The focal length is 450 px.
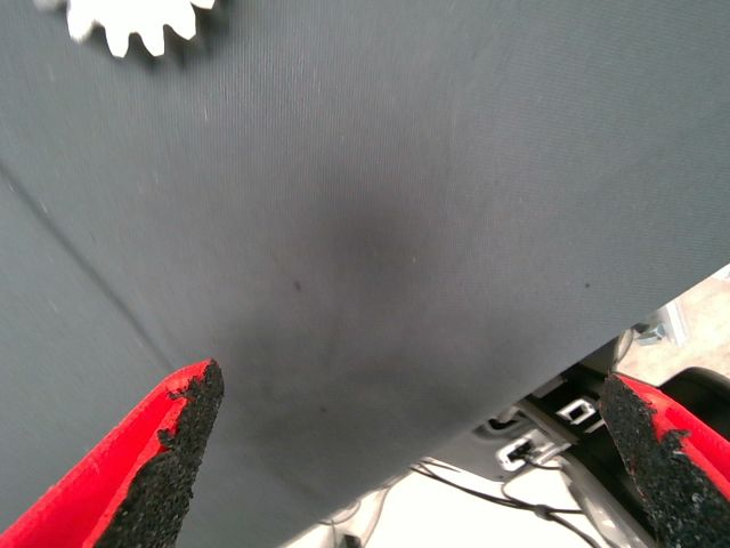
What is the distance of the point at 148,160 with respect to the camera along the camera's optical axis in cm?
12.3

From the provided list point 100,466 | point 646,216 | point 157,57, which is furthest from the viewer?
point 646,216

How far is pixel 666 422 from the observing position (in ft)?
0.26

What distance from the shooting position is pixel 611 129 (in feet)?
0.49

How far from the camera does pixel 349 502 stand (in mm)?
164

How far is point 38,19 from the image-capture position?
110 millimetres

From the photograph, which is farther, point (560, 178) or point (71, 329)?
point (560, 178)

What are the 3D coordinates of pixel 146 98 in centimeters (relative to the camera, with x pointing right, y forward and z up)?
(-6.1, 11.9, 4.9)

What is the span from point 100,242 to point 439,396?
12.0cm

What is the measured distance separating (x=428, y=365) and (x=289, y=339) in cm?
5.0

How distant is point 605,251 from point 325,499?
5.38 inches

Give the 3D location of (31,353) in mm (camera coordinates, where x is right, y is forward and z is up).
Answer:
(-100, 129, -22)

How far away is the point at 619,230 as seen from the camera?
160 mm

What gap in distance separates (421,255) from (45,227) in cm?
11.0

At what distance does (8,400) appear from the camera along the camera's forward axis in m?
0.13

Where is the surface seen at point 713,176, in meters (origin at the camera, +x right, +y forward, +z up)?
(0.127, 0.163, 0.038)

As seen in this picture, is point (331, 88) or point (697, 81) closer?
point (331, 88)

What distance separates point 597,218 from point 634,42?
58mm

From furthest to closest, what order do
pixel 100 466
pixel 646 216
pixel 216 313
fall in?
pixel 646 216
pixel 216 313
pixel 100 466

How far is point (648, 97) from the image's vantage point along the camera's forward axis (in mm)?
150

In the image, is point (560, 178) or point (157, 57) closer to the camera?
point (157, 57)

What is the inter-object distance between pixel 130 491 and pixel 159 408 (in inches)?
0.66

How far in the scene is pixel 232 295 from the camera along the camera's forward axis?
5.40 inches
